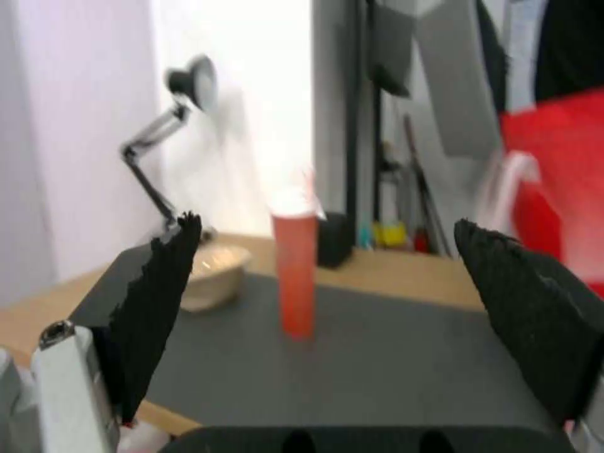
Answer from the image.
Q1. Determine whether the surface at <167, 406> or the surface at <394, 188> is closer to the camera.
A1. surface at <167, 406>

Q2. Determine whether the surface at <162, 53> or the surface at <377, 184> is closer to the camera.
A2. surface at <162, 53>

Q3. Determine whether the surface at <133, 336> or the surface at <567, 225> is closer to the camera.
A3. surface at <133, 336>

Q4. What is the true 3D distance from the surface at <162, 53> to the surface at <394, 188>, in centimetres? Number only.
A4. 139.8

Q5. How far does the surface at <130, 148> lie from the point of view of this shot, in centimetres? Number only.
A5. 104.0

